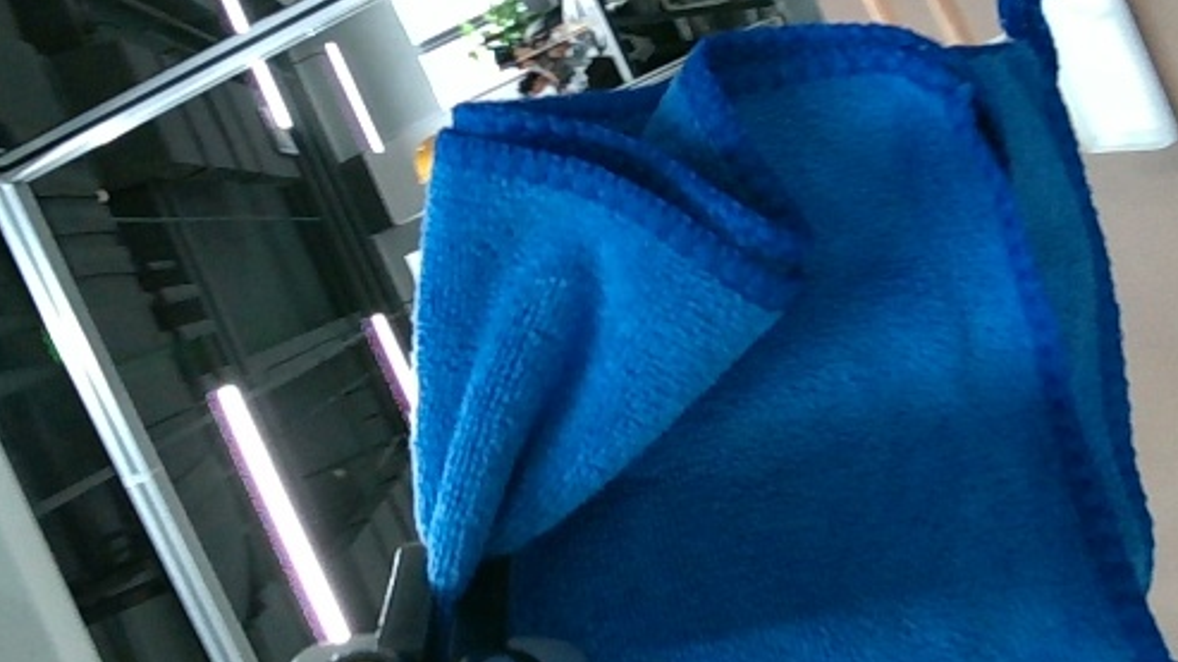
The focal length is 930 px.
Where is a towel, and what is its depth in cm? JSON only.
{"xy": [772, 374], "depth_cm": 15.0}
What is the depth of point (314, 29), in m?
1.182
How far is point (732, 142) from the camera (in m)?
0.142
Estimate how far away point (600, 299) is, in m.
0.141
